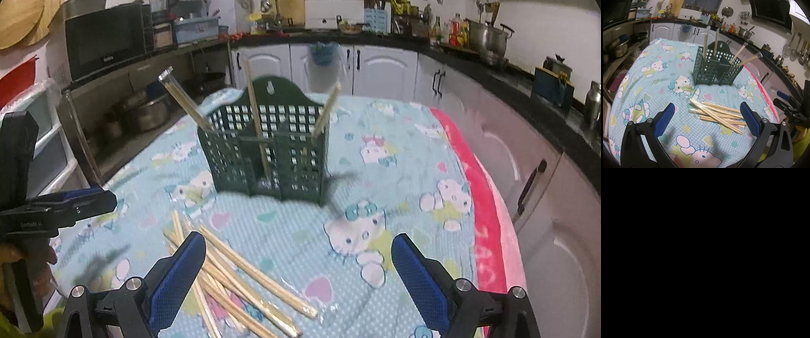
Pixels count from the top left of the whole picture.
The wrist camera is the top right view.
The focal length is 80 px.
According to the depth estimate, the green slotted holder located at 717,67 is 0.260 m from the camera.
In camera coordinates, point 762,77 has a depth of 0.570 m.
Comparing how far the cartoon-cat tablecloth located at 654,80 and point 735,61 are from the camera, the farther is point 735,61.
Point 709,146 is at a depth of 0.148 m.
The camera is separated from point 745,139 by 0.176 m.
